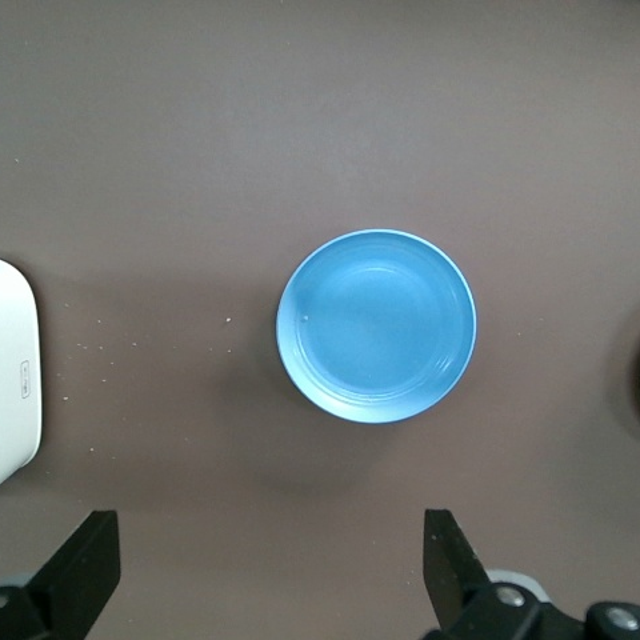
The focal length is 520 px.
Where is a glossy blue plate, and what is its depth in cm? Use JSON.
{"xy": [376, 324], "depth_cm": 53.4}
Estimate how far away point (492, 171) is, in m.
0.505
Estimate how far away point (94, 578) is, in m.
0.133
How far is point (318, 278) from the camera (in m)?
0.518
